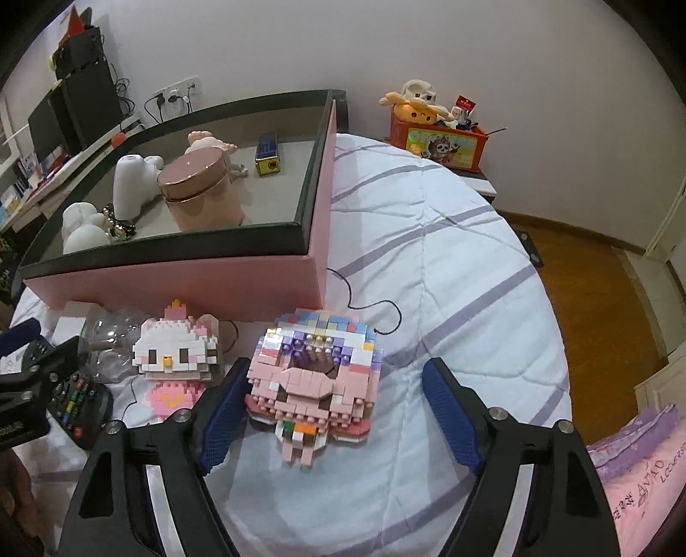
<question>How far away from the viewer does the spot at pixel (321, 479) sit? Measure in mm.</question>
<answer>I'd say 85 mm.</answer>
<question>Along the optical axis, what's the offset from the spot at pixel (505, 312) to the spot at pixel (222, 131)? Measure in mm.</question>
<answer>The spot at pixel (222, 131) sits 117 mm further back.</answer>
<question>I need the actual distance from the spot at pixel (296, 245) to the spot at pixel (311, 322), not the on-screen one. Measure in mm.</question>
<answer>Looks like 32 mm.</answer>
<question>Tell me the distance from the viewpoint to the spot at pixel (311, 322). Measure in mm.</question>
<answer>The camera is 105 mm from the spot at pixel (311, 322).</answer>
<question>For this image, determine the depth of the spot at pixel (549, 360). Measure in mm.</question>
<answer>The depth is 105 mm.</answer>
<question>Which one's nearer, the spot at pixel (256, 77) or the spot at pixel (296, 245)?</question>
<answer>The spot at pixel (296, 245).</answer>
